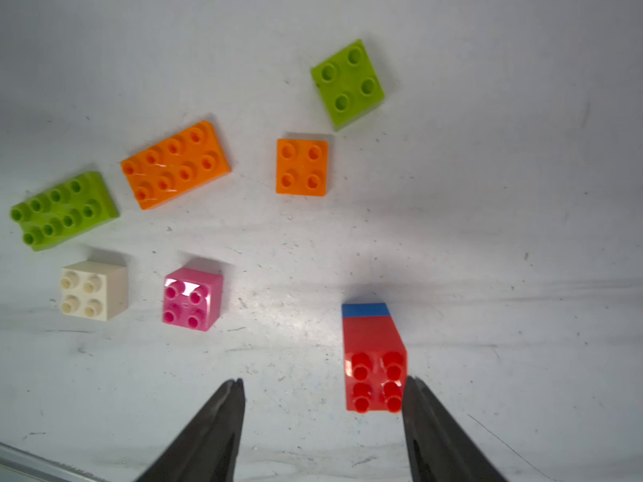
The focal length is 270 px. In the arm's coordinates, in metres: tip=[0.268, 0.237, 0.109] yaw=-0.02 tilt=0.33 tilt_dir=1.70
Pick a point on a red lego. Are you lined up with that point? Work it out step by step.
Red lego: pixel (375, 350)
Going straight down, the gripper lands at: (333, 298)
Offset right in the picture ≈ 0.022 m
Offset up in the picture ≈ -0.006 m
Picture right, in the arm's axes = (cos(yaw), sin(yaw)) = (cos(-0.02), sin(-0.02)) = (1.000, -0.020)
Picture up, in the arm's axes = (-sin(yaw), cos(yaw)) = (0.020, 1.000)
Move = offset right × picture right + offset up × picture up = 0.022 × (1.000, -0.020) + (-0.006) × (0.020, 1.000) = (0.022, -0.006) m
New position = tip + move = (0.268, 0.237) + (0.022, -0.006) = (0.290, 0.231) m
Length of the move = √(0.022² + (-0.006)²) = 0.023 m
Lined up (within 0.02 m)? 0.023 ≥ 0.02, so no
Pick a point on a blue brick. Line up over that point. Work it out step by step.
Blue brick: pixel (375, 308)
Going straight down, the gripper lands at: (333, 298)
Offset right in the picture ≈ 0.028 m
Offset up in the picture ≈ -0.003 m
Picture right, in the arm's axes = (cos(yaw), sin(yaw)) = (cos(-0.02), sin(-0.02)) = (1.000, -0.020)
Picture up, in the arm's axes = (-sin(yaw), cos(yaw)) = (0.020, 1.000)
Move = offset right × picture right + offset up × picture up = 0.028 × (1.000, -0.020) + (-0.003) × (0.020, 1.000) = (0.028, -0.004) m
New position = tip + move = (0.268, 0.237) + (0.028, -0.004) = (0.296, 0.233) m
Length of the move = √(0.028² + (-0.004)²) = 0.028 m
Lined up before moving (within 0.02 m)? 0.028 ≥ 0.02, so no
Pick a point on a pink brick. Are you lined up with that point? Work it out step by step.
Pink brick: pixel (193, 288)
Going straight down, the gripper lands at: (333, 298)
Offset right in the picture ≈ -0.090 m
Offset up in the picture ≈ 0.010 m
Picture right, in the arm's axes = (cos(yaw), sin(yaw)) = (cos(-0.02), sin(-0.02)) = (1.000, -0.020)
Picture up, in the arm's axes = (-sin(yaw), cos(yaw)) = (0.020, 1.000)
Move = offset right × picture right + offset up × picture up = -0.090 × (1.000, -0.020) + 0.010 × (0.020, 1.000) = (-0.090, 0.012) m
New position = tip + move = (0.268, 0.237) + (-0.090, 0.012) = (0.178, 0.249) m
Length of the move = √((-0.090)² + 0.012²) = 0.091 m
Lined up (within 0.02 m)? 0.091 ≥ 0.02, so no
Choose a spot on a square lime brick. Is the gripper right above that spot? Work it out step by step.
Square lime brick: pixel (345, 76)
Going straight down, the gripper lands at: (333, 298)
Offset right in the picture ≈ 0.005 m
Offset up in the picture ≈ 0.127 m
Picture right, in the arm's axes = (cos(yaw), sin(yaw)) = (cos(-0.02), sin(-0.02)) = (1.000, -0.020)
Picture up, in the arm's axes = (-sin(yaw), cos(yaw)) = (0.020, 1.000)
Move = offset right × picture right + offset up × picture up = 0.005 × (1.000, -0.020) + 0.127 × (0.020, 1.000) = (0.008, 0.127) m
New position = tip + move = (0.268, 0.237) + (0.008, 0.127) = (0.276, 0.364) m
Length of the move = √(0.008² + 0.127²) = 0.127 m
Lined up (within 0.02 m)? 0.127 ≥ 0.02, so no
